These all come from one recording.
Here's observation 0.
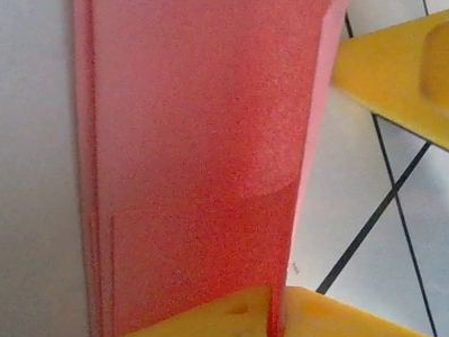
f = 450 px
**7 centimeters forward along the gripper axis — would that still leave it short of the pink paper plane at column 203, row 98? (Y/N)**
N

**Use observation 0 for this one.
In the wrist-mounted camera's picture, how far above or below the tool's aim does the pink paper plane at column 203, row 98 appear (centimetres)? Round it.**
Up: 3 centimeters

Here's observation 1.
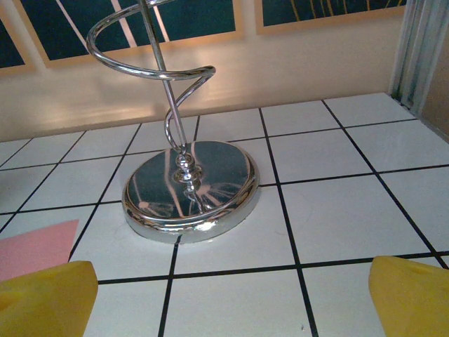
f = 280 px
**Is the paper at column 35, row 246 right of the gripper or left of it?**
Left

